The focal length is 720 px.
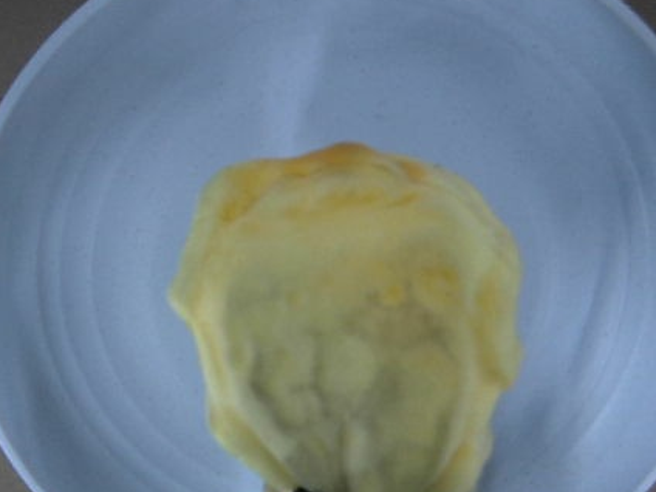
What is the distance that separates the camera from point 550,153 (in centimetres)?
20.3

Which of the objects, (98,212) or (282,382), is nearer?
(282,382)

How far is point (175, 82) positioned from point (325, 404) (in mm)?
97

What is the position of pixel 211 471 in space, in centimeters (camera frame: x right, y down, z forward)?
(-3.7, 7.2, 22.7)

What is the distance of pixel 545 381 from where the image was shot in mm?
222

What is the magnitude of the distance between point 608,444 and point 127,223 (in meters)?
0.154

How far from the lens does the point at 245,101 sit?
192mm

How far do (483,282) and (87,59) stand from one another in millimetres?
106

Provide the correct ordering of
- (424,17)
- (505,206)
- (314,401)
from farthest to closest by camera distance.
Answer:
(505,206) > (424,17) > (314,401)

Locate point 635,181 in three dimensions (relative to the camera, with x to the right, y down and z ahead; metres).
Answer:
(0.085, -0.018, 0.201)

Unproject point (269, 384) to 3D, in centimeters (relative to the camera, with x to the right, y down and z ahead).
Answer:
(-1.1, 2.7, 13.9)

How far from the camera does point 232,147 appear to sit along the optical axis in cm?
19.6

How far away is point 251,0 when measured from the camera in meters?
0.176

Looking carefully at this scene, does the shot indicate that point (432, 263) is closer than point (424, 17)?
Yes

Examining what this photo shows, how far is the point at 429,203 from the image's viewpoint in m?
0.150

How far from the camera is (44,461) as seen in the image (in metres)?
0.199

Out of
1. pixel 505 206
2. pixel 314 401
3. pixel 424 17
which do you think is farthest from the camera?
pixel 505 206

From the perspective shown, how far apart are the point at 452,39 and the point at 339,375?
9.7cm

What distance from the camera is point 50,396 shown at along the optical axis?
0.202 meters

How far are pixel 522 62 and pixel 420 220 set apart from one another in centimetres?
7.0

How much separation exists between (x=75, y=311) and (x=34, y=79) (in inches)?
2.70

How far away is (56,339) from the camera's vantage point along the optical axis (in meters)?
0.201

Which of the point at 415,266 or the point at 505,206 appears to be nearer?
the point at 415,266
